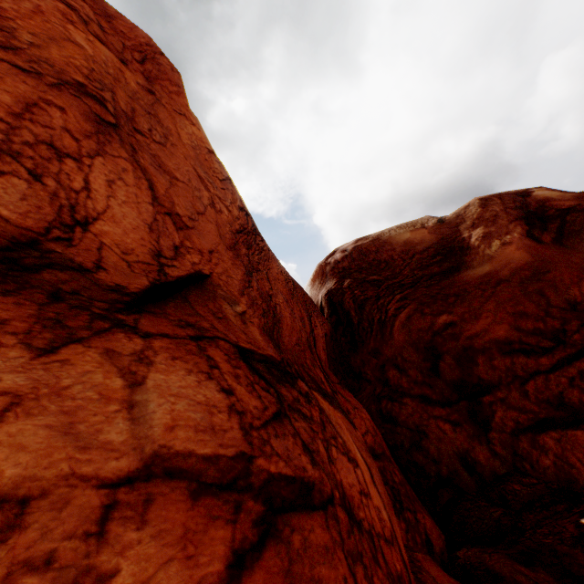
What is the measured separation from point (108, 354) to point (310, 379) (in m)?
3.82

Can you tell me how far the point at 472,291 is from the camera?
991 centimetres

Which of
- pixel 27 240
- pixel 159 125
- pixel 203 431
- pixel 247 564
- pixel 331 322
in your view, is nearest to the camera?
pixel 247 564

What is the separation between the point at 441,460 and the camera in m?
9.48

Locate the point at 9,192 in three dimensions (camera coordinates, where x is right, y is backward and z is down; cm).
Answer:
(-344, -356, -121)

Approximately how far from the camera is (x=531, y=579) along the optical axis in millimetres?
5352

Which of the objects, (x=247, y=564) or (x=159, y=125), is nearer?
(x=247, y=564)

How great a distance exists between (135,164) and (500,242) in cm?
1122

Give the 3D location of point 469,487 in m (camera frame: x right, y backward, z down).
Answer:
(5.41, -8.90, 5.96)

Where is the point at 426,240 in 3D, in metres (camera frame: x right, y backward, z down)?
(5.81, -12.60, -2.22)

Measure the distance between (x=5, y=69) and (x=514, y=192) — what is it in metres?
14.7

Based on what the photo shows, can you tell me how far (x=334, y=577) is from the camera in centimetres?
240

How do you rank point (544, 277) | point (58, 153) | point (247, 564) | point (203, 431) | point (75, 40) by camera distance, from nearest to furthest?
point (247, 564)
point (203, 431)
point (58, 153)
point (75, 40)
point (544, 277)

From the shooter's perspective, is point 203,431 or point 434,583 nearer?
point 203,431

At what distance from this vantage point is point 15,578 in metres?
1.38

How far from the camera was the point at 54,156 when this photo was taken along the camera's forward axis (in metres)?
4.19

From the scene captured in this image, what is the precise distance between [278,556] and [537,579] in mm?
6487

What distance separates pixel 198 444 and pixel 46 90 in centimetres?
575

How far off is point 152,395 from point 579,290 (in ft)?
35.2

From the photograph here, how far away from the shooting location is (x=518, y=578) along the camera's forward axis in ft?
17.7

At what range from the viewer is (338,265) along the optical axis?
14.3 m

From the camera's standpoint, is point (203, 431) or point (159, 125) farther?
point (159, 125)

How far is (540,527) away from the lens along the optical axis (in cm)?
624
